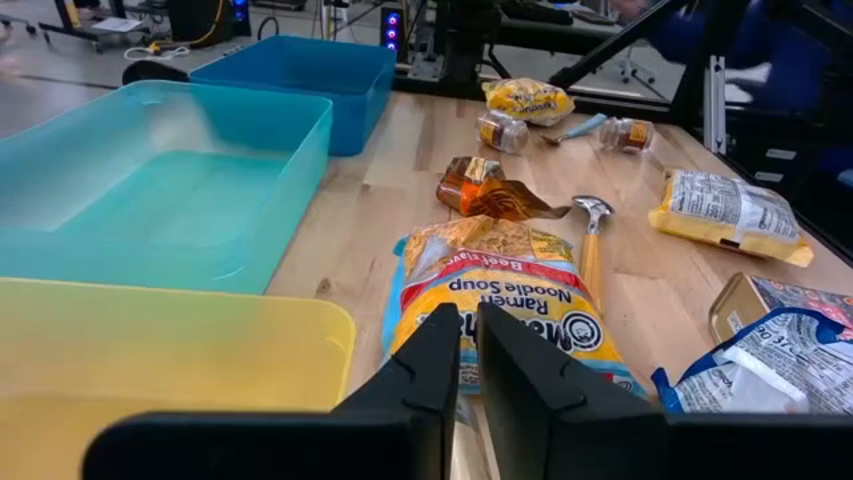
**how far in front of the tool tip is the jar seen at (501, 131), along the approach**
0.430 meters.

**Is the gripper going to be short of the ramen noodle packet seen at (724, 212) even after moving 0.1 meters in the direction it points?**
Yes.

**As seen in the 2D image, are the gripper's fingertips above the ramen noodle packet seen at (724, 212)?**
No.

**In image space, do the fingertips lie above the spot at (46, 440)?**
Yes.

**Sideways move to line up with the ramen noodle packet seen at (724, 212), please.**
Right: 0.244 meters.

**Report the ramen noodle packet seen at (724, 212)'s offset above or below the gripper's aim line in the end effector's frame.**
Down: 0.046 meters.

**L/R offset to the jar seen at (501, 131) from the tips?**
Right: 0.073 meters.

